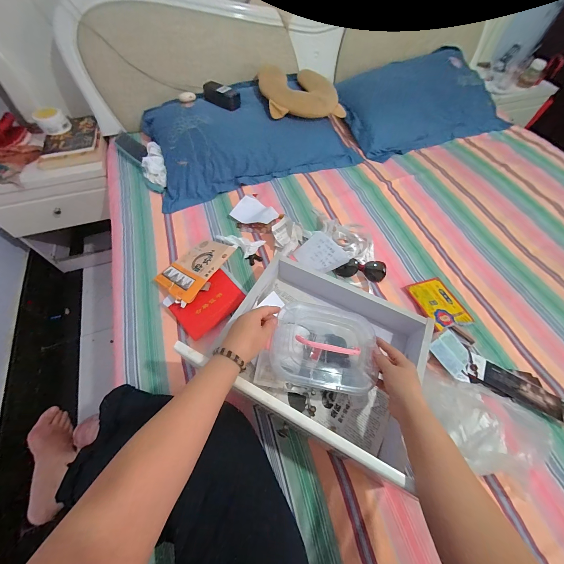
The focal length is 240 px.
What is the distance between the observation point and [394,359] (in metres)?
0.428

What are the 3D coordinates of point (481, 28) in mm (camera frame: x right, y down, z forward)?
(1036, -1318, 1272)

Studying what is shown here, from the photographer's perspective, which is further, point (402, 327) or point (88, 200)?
point (88, 200)

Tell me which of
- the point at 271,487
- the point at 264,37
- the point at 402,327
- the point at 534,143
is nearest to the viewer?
the point at 271,487

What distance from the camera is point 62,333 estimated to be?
1.060m

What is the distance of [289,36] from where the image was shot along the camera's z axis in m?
0.979

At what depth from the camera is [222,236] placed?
2.334ft

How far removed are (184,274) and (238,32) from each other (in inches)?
34.50

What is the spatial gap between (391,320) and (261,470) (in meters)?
0.393

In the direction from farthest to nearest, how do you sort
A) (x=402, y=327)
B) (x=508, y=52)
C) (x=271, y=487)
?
(x=508, y=52) > (x=402, y=327) > (x=271, y=487)

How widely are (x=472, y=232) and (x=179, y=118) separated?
102.3 cm

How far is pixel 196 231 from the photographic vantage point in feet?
2.428

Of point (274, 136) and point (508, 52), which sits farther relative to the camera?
point (508, 52)

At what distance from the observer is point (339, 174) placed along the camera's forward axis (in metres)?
0.898

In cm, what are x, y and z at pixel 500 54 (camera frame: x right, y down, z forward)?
(135.1, -140.8, 151.7)

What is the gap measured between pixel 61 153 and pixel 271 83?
76.9 cm

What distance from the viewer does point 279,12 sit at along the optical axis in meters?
0.911

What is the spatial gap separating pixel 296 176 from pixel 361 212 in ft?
0.902

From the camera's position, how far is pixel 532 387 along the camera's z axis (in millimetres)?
521

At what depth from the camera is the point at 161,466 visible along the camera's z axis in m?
0.242

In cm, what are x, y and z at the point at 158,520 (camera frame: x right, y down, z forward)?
(-11.6, 22.4, 23.1)

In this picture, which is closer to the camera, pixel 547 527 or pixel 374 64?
pixel 547 527

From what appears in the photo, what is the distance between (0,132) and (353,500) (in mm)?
1515
